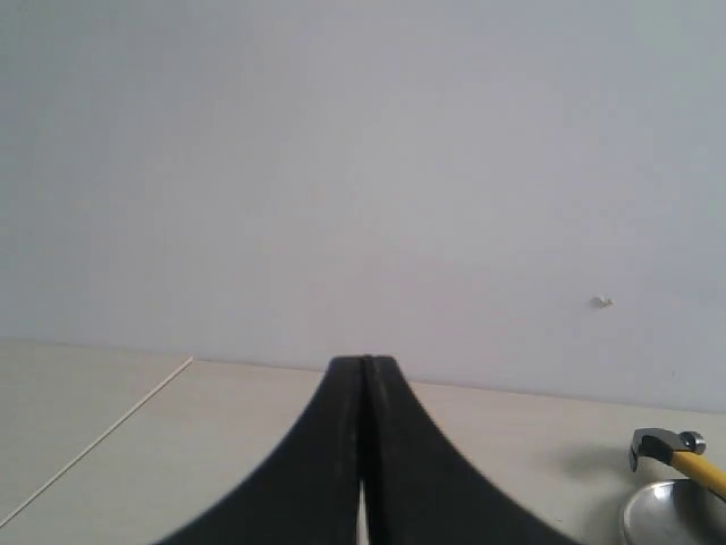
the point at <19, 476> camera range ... 50.3 centimetres.
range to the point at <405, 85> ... 58.1 centimetres.
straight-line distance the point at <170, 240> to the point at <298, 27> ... 30.0 centimetres.
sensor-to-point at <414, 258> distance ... 63.9 centimetres.
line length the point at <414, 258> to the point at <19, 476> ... 43.5 centimetres.
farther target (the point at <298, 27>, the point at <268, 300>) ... The point at <268, 300>.
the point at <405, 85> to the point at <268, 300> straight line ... 30.6 centimetres.
